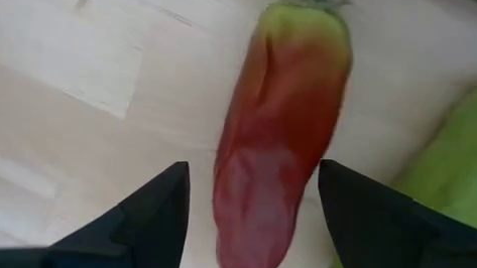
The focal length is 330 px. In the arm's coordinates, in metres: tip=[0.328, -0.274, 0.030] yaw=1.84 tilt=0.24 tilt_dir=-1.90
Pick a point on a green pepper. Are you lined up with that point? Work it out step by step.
Green pepper: at (466, 172)
Spot straight below the gripper: (256, 174)
Offset right in the picture: about 0.067 m
Offset up in the picture: about 0.003 m
Picture right, in the arm's axes = (cos(yaw), sin(yaw)) = (cos(1.84), sin(1.84)) = (-0.266, 0.964)
Picture up, in the arm's axes = (-sin(yaw), cos(yaw)) = (-0.964, -0.266)
Move = offset right * picture right + offset up * picture up = 0.067 * (-0.266, 0.964) + 0.003 * (-0.964, -0.266) = (-0.021, 0.064) m
Goal = tip + move = (0.328, -0.274) + (-0.021, 0.064) = (0.307, -0.210) m
Distance to move = sqrt((-0.021)^2 + 0.064^2) = 0.067 m
Lined up (within 0.02 m)? 0.067 >= 0.02, so no
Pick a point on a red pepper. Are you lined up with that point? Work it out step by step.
Red pepper: at (279, 122)
Spot straight below the gripper: (256, 174)
Offset right in the picture: about 0.007 m
Offset up in the picture: about 0.019 m
Picture right, in the arm's axes = (cos(yaw), sin(yaw)) = (cos(1.84), sin(1.84)) = (-0.266, 0.964)
Picture up, in the arm's axes = (-sin(yaw), cos(yaw)) = (-0.964, -0.266)
Move = offset right * picture right + offset up * picture up = 0.007 * (-0.266, 0.964) + 0.019 * (-0.964, -0.266) = (-0.020, 0.002) m
Goal = tip + move = (0.328, -0.274) + (-0.020, 0.002) = (0.308, -0.272) m
Distance to move = sqrt((-0.020)^2 + 0.002^2) = 0.02010 m
Lined up (within 0.02 m)? 0.02010 >= 0.02, so no
